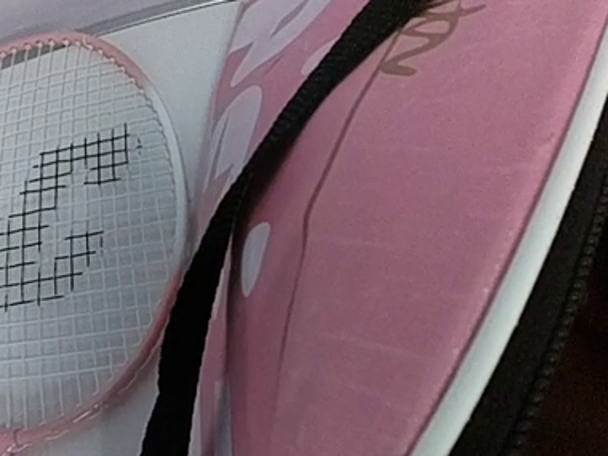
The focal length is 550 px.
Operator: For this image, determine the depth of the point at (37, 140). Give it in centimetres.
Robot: Approximately 27.7 centimetres
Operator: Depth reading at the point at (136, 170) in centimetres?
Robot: Approximately 26.8 centimetres
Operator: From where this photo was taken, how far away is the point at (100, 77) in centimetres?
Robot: Approximately 29.3 centimetres
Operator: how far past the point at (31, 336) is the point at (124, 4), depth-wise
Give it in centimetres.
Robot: Approximately 9.0 centimetres
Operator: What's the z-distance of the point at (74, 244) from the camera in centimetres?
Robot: Approximately 25.2 centimetres
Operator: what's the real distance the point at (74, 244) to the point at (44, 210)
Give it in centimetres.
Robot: Approximately 2.8 centimetres
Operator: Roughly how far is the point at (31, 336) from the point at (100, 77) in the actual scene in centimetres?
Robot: Approximately 15.2 centimetres
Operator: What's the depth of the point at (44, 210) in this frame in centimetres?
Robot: Approximately 25.9 centimetres
